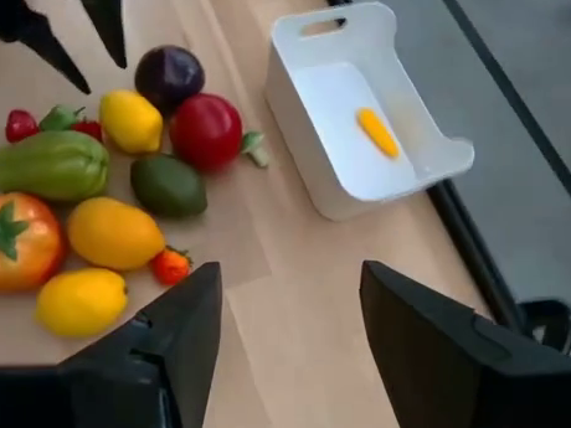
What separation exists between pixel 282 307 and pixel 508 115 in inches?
63.17

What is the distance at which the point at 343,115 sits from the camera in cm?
45.7

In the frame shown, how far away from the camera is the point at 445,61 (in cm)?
167.0

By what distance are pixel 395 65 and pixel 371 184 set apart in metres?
0.128

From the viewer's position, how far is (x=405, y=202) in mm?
442

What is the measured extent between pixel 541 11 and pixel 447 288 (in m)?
2.101

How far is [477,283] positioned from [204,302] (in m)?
0.409

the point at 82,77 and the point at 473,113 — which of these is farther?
the point at 473,113

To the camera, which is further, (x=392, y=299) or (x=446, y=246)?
(x=446, y=246)

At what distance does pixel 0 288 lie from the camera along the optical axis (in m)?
0.285

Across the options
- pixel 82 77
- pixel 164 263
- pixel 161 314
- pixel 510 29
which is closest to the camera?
pixel 161 314

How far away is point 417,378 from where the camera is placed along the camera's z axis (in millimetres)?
79

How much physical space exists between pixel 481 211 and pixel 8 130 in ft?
4.709

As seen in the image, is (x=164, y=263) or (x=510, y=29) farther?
(x=510, y=29)

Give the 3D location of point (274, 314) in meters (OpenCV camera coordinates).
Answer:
(-0.010, 0.091, 0.369)

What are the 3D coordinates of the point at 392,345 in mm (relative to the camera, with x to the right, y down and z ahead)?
(23, 28, 90)

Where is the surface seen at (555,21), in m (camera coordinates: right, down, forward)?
(1.234, -0.884, 1.944)

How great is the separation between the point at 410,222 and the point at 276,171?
150 millimetres

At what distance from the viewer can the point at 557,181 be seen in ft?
5.167

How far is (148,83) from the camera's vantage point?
0.375 meters

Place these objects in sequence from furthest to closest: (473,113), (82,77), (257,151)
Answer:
(473,113)
(257,151)
(82,77)

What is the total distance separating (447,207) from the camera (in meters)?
0.439

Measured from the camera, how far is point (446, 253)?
1.418ft
